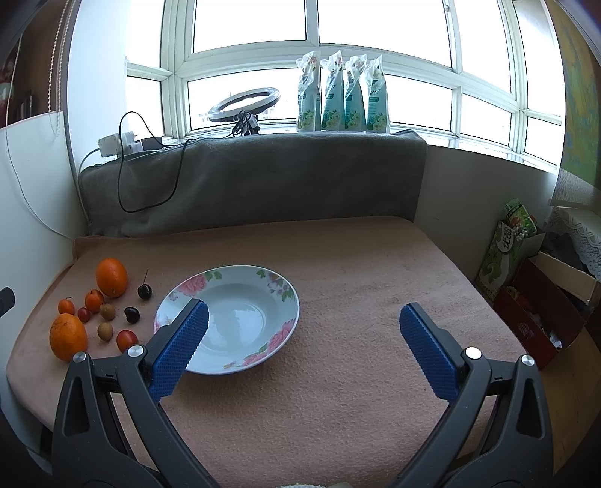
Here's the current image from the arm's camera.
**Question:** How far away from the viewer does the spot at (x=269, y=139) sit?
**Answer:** 0.392 m

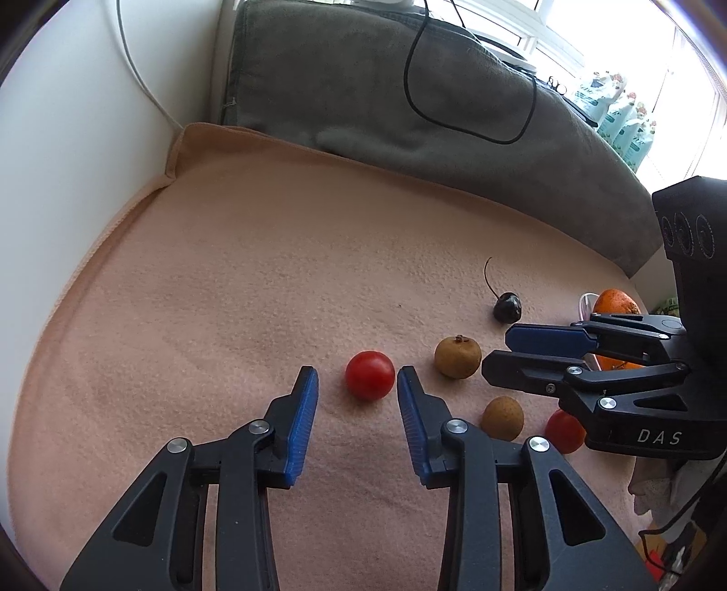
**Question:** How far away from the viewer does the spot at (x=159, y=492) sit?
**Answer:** 0.048 m

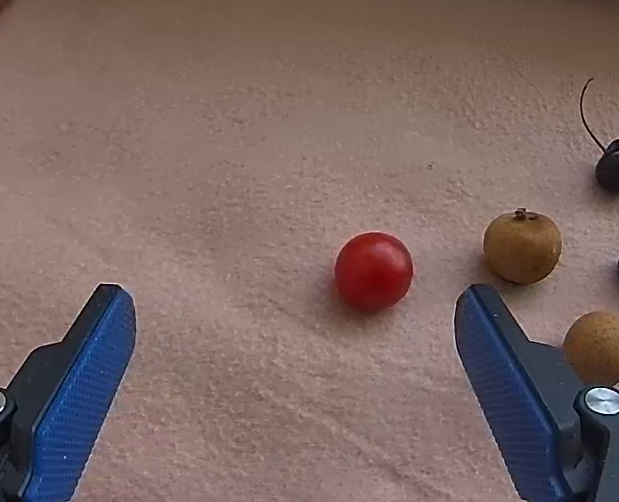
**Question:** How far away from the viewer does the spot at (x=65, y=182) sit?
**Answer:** 0.190 m

